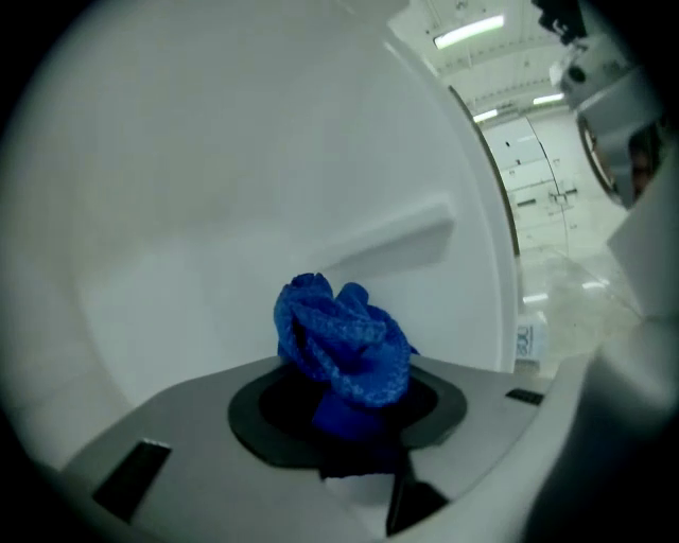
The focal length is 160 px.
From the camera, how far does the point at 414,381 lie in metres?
0.062

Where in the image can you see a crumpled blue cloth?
(344,344)

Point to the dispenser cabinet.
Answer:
(212, 200)
